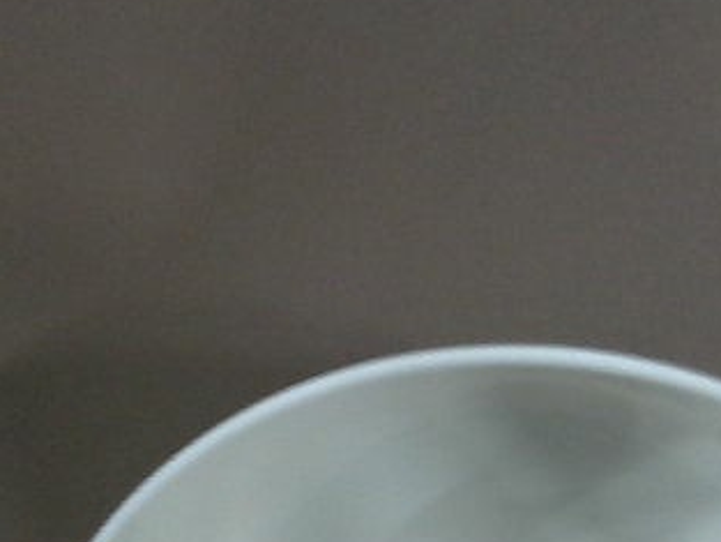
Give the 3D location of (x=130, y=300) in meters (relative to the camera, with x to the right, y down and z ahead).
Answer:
(-0.038, 0.005, 0.177)

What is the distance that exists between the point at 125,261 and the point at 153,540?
46 millimetres

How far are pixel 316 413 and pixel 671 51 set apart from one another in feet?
0.263

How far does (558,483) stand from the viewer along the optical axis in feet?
0.543

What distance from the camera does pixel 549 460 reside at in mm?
165

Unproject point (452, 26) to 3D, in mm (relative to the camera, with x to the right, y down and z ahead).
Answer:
(15, -39, 177)

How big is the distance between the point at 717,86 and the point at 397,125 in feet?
0.167

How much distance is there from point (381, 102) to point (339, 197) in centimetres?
1.7

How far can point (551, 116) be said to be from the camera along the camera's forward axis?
0.175m

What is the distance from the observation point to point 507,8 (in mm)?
176

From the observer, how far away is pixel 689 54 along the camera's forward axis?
0.175m

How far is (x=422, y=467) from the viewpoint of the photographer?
165mm

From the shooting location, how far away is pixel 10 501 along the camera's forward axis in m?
0.176

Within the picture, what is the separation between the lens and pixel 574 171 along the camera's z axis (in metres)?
0.175

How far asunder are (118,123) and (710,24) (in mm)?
96

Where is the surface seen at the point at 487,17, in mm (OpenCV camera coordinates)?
(20, -40, 177)

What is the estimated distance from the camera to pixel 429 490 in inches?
6.54

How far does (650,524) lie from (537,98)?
0.070 m
